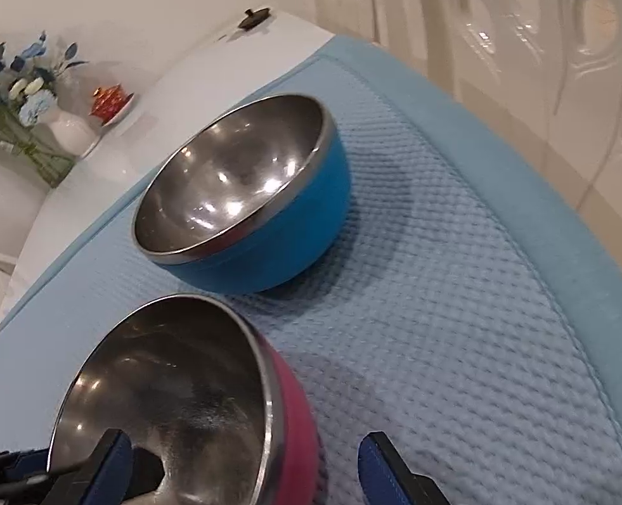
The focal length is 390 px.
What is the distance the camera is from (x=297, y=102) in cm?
19.9

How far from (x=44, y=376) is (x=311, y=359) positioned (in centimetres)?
28.5

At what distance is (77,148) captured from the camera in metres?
0.803

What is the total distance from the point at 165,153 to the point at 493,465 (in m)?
0.480

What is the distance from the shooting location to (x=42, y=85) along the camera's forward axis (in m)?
0.689

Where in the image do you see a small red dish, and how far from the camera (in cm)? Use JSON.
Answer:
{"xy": [108, 97], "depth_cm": 77.2}

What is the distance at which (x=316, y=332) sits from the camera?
0.566 feet

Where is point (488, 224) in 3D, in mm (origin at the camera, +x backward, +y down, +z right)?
(-158, -15, 78)

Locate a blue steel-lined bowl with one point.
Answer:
(246, 197)

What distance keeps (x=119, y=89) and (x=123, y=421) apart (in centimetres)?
87.5

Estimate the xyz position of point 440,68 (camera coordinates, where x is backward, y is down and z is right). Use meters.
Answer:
(-0.312, -0.170, 0.122)

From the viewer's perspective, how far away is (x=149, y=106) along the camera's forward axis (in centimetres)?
71.6

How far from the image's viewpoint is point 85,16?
68.0cm

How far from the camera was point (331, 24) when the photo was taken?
68.1cm

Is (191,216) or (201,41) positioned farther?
(201,41)

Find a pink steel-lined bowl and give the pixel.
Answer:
(196, 446)

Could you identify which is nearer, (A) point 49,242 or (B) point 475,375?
(B) point 475,375

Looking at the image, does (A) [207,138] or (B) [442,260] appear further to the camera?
(A) [207,138]

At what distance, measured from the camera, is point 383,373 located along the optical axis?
14.5 centimetres

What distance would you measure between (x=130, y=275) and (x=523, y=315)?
27.9 centimetres
